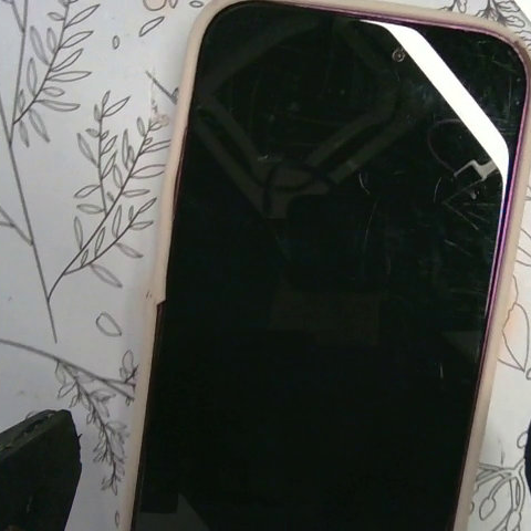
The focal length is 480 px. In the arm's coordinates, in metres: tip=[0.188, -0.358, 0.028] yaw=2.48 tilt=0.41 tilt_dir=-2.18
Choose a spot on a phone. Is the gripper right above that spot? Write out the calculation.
Phone: pixel (346, 185)
Where the gripper would land: (305, 419)
Gap right in the picture ≈ 0.010 m
Gap up in the picture ≈ 0.051 m
Picture right, in the arm's axes = (cos(yaw), sin(yaw)) = (cos(2.48), sin(2.48)) = (-0.789, 0.614)
Picture up, in the arm's axes = (-sin(yaw), cos(yaw)) = (-0.614, -0.789)
Move = gap right × picture right + gap up × picture up = 0.010 × (-0.789, 0.614) + 0.051 × (-0.614, -0.789) = (-0.039, -0.034) m
Goal = tip + move = (0.188, -0.358) + (-0.039, -0.034) = (0.149, -0.392) m
Distance to move = √((-0.039)² + (-0.034)²) = 0.052 m
Lined up (within 0.02 m)? 0.052 ≥ 0.02, so no
